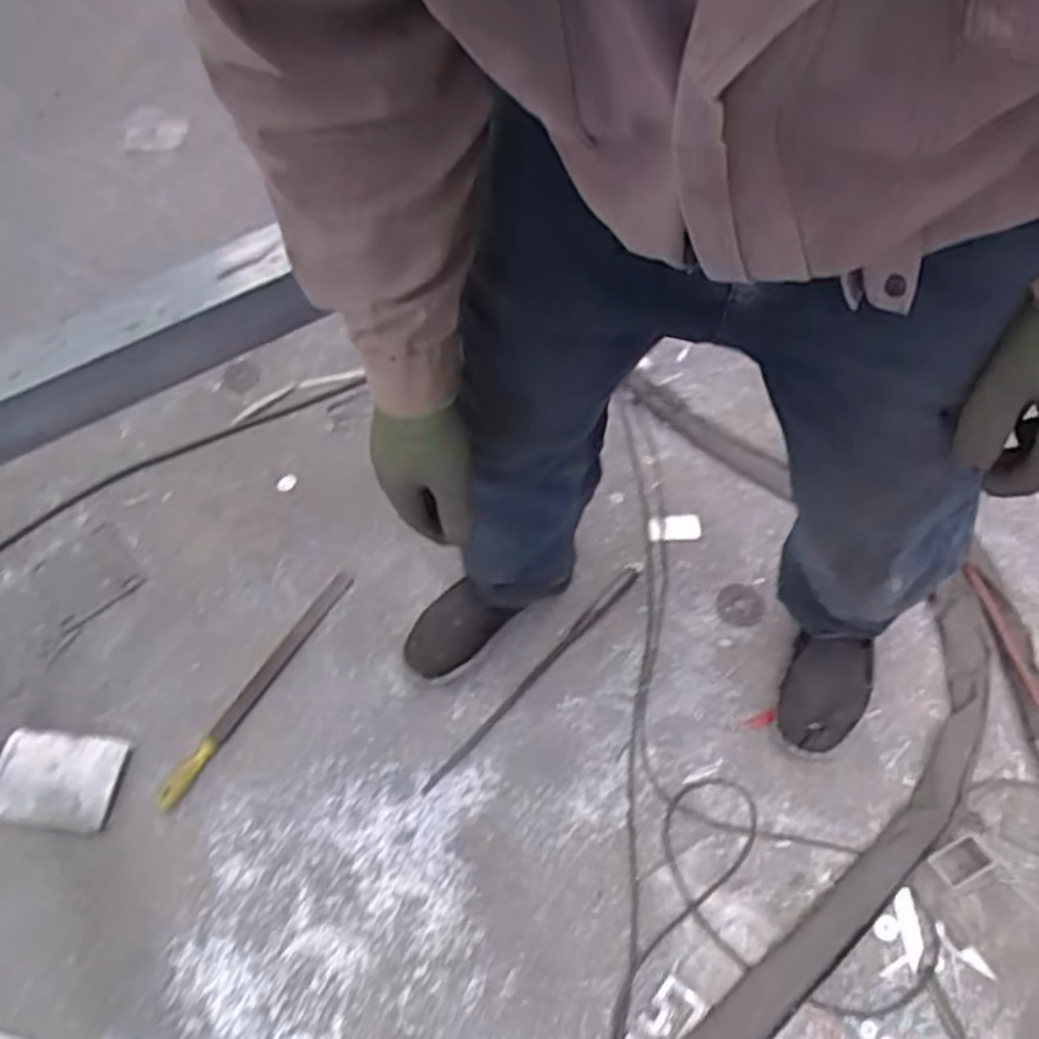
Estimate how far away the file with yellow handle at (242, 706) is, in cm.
117.9
